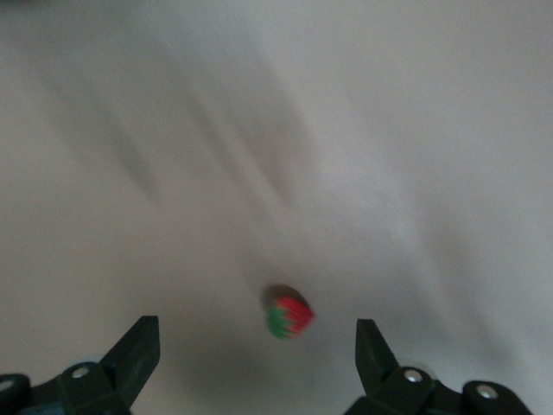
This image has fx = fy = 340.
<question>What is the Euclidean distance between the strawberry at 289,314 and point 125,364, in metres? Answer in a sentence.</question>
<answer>The distance of the strawberry at 289,314 from point 125,364 is about 0.157 metres.</answer>
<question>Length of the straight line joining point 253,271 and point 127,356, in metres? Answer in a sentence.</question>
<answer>The estimated distance from point 127,356 to point 253,271 is 0.145 metres.</answer>
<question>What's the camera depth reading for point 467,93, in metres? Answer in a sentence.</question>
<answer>Point 467,93 lies at roughly 0.214 metres from the camera.</answer>
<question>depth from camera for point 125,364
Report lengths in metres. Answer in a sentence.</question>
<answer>The distance between the lens and point 125,364 is 0.118 metres.</answer>
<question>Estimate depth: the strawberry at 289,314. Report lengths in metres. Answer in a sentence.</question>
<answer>The z-distance from the camera to the strawberry at 289,314 is 0.260 metres.</answer>
